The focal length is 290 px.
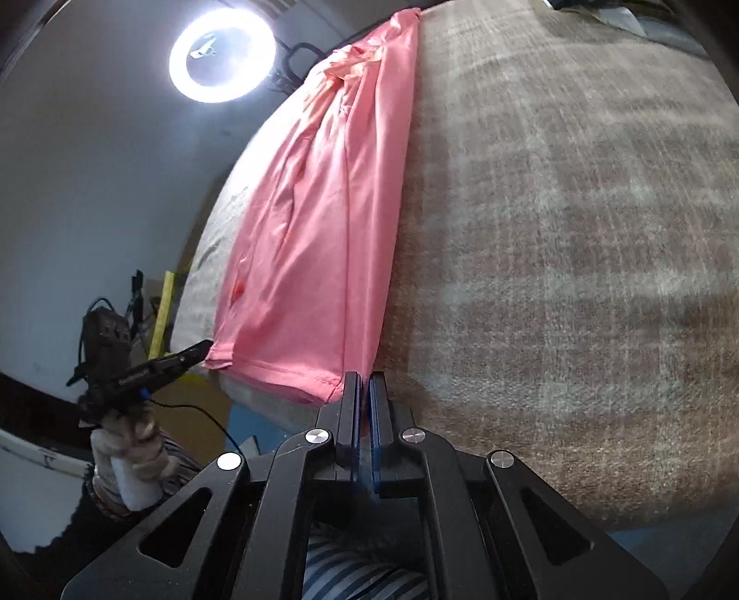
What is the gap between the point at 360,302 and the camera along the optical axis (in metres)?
0.15

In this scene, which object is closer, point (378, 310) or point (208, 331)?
point (378, 310)

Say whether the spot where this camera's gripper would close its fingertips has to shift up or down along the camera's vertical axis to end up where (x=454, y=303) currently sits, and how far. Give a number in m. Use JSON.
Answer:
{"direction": "up", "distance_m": 0.038}

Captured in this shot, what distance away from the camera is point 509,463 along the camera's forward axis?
61 mm

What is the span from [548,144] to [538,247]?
0.202 ft

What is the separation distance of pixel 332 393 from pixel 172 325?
0.78 metres

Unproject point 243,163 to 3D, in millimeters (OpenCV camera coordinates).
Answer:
(-279, -335, 552)

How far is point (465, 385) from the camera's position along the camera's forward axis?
0.344ft

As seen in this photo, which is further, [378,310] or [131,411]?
[131,411]

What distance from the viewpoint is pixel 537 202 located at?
4.10 inches

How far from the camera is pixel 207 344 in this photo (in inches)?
11.06

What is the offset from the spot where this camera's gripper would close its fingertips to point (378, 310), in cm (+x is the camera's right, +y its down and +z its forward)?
(0.6, -3.5, 0.6)

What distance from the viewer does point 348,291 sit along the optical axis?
0.522 feet

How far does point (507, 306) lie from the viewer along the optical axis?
0.10 meters

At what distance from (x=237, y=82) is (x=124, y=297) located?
2.31 meters

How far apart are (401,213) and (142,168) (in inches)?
108.71

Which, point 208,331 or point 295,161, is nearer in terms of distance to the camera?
point 295,161

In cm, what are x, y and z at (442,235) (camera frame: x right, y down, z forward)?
(4.1, -3.6, 13.7)

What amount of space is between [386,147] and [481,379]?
0.489 ft

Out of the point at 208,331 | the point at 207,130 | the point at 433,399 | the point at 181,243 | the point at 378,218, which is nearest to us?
the point at 433,399

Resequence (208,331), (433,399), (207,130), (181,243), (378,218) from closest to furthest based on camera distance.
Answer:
(433,399), (378,218), (208,331), (207,130), (181,243)

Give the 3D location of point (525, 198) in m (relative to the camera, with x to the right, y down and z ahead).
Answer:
(0.076, -0.051, 0.109)

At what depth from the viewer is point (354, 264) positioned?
16.1 cm

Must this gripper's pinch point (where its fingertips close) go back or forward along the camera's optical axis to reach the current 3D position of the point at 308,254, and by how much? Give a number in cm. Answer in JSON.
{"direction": "forward", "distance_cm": 6.1}

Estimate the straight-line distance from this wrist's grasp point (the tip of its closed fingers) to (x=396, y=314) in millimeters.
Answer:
37

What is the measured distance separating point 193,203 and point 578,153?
2901 mm

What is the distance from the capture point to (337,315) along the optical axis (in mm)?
160
